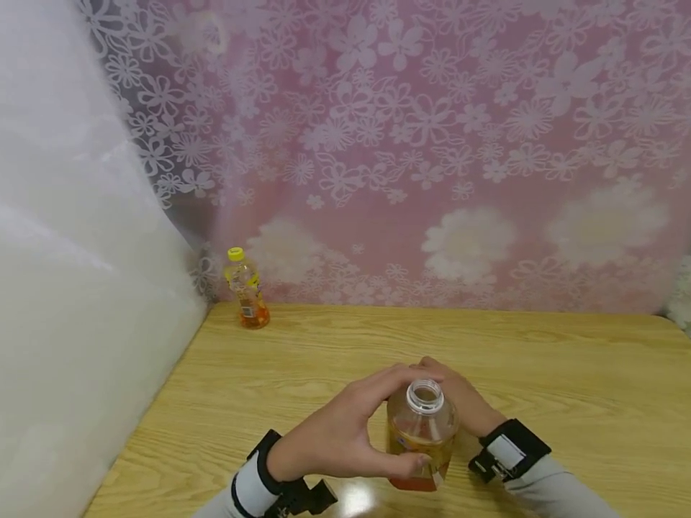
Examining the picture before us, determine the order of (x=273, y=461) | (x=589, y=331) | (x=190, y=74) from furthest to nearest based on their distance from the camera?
(x=589, y=331), (x=190, y=74), (x=273, y=461)

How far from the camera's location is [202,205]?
68.1 centimetres

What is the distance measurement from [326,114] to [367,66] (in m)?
0.100

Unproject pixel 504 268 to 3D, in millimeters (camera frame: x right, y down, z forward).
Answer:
(324, 21, 735)

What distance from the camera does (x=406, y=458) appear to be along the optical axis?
305mm

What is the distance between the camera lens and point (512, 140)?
575 mm

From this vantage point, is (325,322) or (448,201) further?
(325,322)

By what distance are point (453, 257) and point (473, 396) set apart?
0.318m

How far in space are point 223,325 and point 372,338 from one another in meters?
0.345

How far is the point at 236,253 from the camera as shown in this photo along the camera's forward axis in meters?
0.671

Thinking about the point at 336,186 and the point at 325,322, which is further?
the point at 325,322

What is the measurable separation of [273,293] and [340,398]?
0.528m

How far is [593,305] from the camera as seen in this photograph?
0.776 m

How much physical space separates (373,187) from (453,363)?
0.401 metres

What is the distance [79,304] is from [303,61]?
0.491m

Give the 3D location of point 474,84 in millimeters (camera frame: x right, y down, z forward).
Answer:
(189, -284, 524)

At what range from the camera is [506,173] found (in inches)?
23.94

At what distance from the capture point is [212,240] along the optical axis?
0.743 meters

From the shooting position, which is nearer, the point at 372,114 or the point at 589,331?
the point at 372,114

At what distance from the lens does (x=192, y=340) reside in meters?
0.759

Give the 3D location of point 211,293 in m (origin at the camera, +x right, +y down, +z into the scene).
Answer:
(-0.334, 0.094, 0.838)

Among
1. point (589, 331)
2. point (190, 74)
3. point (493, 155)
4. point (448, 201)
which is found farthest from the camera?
point (589, 331)

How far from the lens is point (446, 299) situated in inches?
31.58
